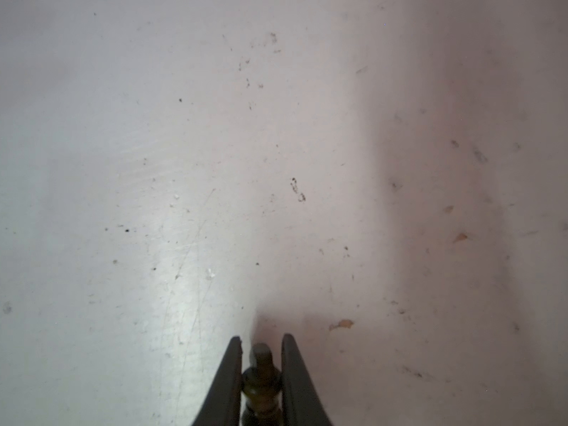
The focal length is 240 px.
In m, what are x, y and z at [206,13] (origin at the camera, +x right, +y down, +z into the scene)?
(-0.040, -0.096, 0.119)

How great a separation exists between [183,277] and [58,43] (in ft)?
0.451

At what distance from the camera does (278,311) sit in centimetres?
10.8

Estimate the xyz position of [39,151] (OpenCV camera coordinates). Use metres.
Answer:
(-0.128, -0.030, 0.113)

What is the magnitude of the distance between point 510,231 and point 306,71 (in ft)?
0.367

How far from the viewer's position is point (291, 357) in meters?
0.080

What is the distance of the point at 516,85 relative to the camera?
0.385ft

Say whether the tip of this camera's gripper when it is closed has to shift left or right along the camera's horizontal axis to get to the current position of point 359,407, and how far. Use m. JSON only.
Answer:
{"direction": "right", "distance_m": 0.040}

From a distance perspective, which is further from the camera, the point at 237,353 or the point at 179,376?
the point at 179,376

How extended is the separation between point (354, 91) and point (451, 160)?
52 millimetres

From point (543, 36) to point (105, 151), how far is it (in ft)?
0.697

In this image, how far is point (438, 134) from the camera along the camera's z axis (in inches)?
4.54

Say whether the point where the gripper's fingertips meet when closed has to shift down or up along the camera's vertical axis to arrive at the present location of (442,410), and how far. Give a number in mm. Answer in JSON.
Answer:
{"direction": "down", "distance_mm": 26}

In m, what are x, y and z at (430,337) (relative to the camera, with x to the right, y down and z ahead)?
(0.062, 0.049, 0.108)

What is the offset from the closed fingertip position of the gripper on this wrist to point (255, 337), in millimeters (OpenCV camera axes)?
(-5, 2, 12)

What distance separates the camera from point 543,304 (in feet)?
0.359

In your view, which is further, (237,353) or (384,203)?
(384,203)

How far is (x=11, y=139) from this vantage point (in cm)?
11.4

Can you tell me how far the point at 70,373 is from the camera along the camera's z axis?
0.104 metres

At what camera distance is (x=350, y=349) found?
0.351 feet

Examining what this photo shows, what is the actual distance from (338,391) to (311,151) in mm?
100

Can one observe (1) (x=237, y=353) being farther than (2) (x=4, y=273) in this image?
No

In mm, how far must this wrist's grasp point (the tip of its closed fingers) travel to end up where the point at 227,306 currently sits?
24

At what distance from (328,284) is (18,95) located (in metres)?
0.186

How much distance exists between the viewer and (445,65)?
0.118 m
